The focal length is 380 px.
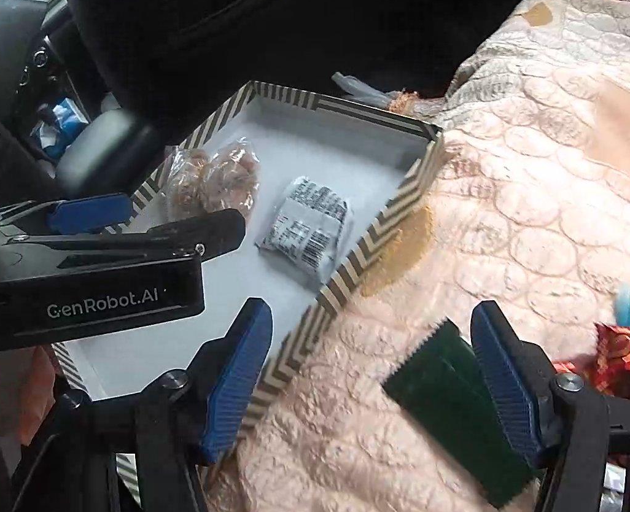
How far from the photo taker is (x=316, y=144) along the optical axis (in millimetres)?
327

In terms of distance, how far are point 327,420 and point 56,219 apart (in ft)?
0.594

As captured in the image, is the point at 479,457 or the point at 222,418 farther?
the point at 479,457

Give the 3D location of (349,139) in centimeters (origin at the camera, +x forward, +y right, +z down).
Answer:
(31.1, 2.8, -9.9)

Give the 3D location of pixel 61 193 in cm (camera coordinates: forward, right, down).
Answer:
(38.7, -31.7, -6.5)

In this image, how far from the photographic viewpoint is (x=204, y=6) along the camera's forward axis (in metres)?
0.348

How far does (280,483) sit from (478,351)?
0.493ft

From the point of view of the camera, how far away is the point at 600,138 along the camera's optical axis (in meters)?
0.240

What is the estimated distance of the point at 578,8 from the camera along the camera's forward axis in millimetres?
321

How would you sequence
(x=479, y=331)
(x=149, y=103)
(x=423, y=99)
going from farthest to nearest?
(x=423, y=99) → (x=149, y=103) → (x=479, y=331)

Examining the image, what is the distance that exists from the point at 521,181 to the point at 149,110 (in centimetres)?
40.0

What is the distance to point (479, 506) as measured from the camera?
0.150 m

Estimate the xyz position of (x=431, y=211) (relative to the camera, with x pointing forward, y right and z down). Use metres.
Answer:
(0.247, 0.079, -0.030)

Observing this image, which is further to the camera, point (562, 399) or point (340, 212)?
point (340, 212)

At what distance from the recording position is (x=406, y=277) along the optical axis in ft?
0.754

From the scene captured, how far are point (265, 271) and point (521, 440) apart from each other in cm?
22.7

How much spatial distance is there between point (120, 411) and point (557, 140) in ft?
1.081

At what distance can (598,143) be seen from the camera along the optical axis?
240 mm

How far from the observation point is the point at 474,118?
27.6 centimetres

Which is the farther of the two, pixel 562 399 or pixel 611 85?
pixel 611 85

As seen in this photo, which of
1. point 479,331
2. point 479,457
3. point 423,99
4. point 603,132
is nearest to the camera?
point 479,331

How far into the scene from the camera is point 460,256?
0.222 metres

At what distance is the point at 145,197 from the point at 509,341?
340 mm
